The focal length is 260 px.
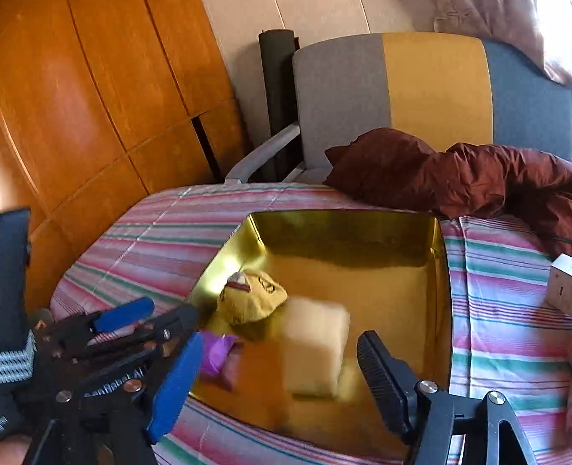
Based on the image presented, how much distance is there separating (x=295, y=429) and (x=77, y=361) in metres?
0.187

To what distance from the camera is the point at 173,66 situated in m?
0.924

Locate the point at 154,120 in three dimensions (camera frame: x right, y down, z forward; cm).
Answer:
(-54.3, -48.6, 91.6)

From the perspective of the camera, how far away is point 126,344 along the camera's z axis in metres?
0.111

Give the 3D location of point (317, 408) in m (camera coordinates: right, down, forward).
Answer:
(0.030, 0.157, 0.194)

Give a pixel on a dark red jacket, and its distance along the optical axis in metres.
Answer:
(470, 175), 0.289 metres

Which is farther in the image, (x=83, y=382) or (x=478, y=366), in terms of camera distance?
(x=478, y=366)

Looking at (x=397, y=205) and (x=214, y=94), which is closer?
(x=397, y=205)

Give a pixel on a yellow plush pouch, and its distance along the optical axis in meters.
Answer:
(251, 297), 0.278 meters

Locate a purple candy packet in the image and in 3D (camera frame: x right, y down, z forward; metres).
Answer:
[216, 354], at (-0.075, 0.128, 0.247)

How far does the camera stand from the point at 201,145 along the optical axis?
116.5 cm

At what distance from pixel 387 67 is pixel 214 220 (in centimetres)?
76.6

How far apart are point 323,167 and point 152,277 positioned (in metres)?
0.799

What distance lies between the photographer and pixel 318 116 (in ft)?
3.074

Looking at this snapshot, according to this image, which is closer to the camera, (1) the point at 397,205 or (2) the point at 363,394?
(2) the point at 363,394

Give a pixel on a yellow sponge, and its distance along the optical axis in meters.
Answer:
[314,347], 0.188 meters

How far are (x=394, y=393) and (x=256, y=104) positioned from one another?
145.9 cm

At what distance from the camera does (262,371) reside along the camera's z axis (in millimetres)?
238

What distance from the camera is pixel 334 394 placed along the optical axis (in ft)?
0.658

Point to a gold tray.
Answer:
(436, 272)

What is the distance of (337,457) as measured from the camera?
0.493 ft

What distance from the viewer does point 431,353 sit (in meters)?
0.201
